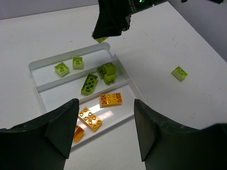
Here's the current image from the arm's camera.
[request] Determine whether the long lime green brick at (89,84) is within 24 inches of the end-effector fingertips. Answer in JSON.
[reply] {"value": true}
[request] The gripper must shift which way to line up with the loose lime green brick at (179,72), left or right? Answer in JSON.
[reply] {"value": "right"}
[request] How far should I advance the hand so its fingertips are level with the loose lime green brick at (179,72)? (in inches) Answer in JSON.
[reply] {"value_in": 11.1}
